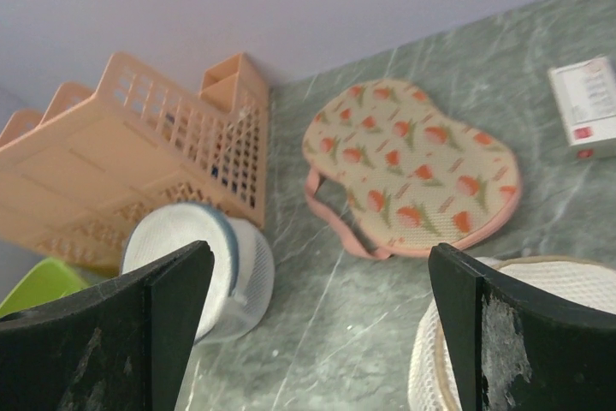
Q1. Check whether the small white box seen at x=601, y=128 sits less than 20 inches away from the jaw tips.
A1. Yes.

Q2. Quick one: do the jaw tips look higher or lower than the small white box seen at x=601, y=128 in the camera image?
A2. Lower.

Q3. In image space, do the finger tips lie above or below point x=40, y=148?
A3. Below.

